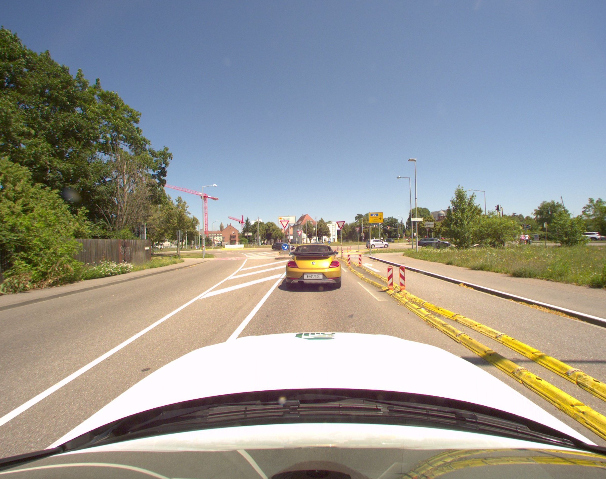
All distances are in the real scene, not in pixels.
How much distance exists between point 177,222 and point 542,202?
3887 inches

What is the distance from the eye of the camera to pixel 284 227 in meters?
21.5

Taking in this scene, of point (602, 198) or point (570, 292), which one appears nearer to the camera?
point (570, 292)

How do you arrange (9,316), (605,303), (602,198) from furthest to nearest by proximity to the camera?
1. (602,198)
2. (9,316)
3. (605,303)

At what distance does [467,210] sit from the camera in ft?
73.6

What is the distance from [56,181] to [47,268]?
8.84m

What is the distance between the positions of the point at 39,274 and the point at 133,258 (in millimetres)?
7025

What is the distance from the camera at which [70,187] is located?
50.6ft

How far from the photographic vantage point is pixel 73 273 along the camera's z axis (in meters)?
10.9

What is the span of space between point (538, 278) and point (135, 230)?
78.7ft

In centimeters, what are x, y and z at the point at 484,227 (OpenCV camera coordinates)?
(1660, -105, 2172)

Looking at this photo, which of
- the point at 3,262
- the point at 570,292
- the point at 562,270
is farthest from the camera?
the point at 3,262

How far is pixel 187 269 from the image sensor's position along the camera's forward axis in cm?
1701

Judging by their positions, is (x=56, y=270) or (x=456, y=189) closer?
(x=56, y=270)

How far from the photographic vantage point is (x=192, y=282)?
1045 centimetres

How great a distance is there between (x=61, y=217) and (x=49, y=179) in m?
4.19

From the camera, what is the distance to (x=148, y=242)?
18.7 metres

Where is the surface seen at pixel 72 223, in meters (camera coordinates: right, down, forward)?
(-12.11, -0.84, 13.42)

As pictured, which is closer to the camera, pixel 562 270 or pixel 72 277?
pixel 562 270

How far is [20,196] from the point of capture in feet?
40.3

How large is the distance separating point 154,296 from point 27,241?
6.83 m

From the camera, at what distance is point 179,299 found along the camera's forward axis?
719 cm

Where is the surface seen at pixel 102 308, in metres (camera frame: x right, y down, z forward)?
(-5.23, 1.77, 6.60)
